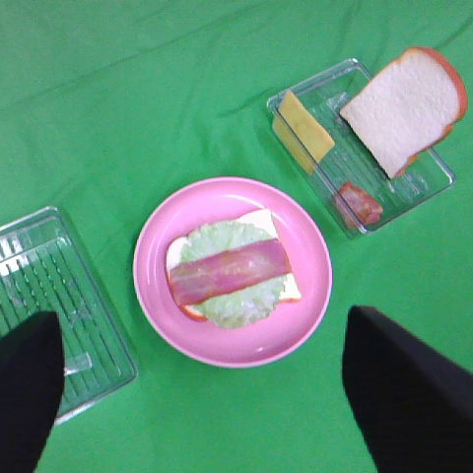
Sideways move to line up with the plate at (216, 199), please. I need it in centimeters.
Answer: right 2.2 cm
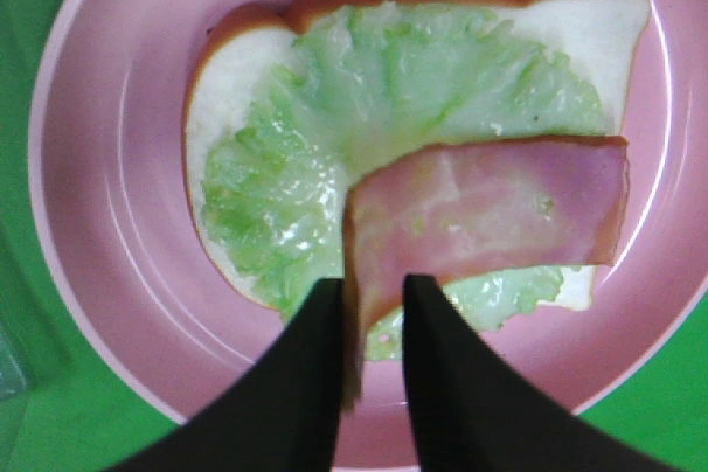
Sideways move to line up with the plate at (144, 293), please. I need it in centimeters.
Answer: left 6.8 cm
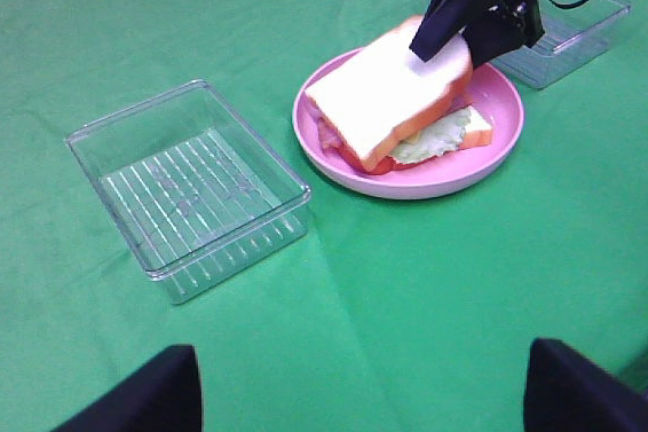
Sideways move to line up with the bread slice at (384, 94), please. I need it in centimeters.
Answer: right 2.6 cm
